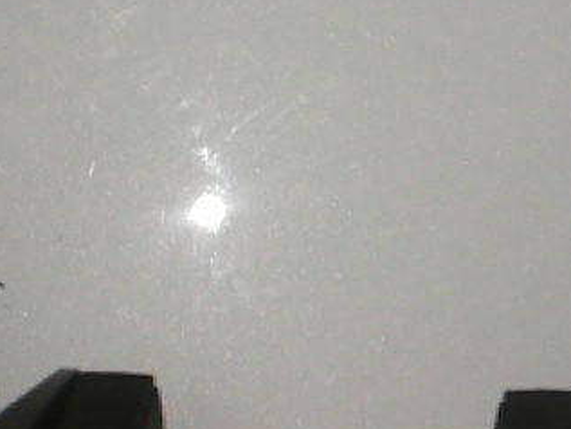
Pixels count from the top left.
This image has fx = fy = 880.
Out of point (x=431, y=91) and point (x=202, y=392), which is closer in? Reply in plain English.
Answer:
Of point (x=431, y=91) and point (x=202, y=392), the one in front from the camera's view is point (x=202, y=392).
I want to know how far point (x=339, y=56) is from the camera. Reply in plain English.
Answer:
Looking through the camera, point (x=339, y=56) is about 33.0 cm away.
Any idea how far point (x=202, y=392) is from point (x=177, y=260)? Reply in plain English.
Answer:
Measured point to point, point (x=202, y=392) and point (x=177, y=260) are 4.6 cm apart.
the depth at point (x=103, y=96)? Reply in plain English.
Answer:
The distance between the lens and point (x=103, y=96) is 32.3 cm.
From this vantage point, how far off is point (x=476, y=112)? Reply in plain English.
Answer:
From where the picture was taken, point (x=476, y=112) is about 31.5 cm away.
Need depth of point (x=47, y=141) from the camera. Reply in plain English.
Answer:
Relative to the camera, point (x=47, y=141) sits at a depth of 31.4 cm.
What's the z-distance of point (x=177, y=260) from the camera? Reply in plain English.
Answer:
From where the picture was taken, point (x=177, y=260) is about 28.8 cm away.
